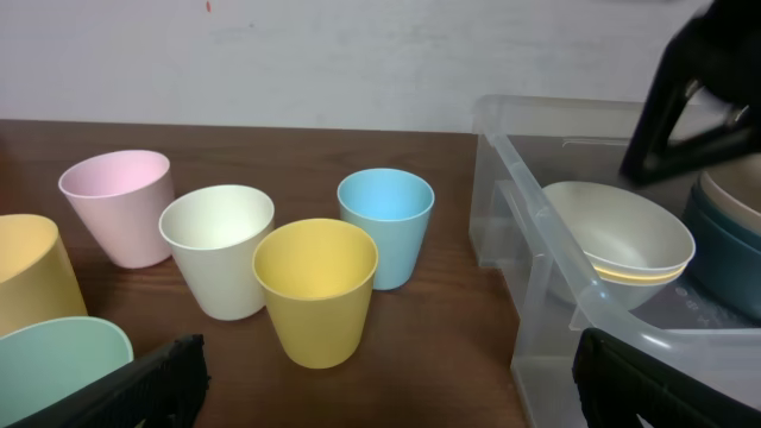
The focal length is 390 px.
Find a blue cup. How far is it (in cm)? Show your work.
Pixel: (387, 197)
Edges: (371, 169), (414, 264)
Span in pixels = sqrt((414 - 371)**2 + (264 - 169)**2) = 104 px
Actual span ~ 8.9 cm
Distance from the camera = focal length * actual span / span in pixels = 390 * 8.9 / 104 = 33.4 cm
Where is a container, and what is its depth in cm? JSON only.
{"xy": [511, 114], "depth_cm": 35.8}
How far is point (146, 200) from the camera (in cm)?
30.4
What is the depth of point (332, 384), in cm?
25.9
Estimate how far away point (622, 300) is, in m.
0.28
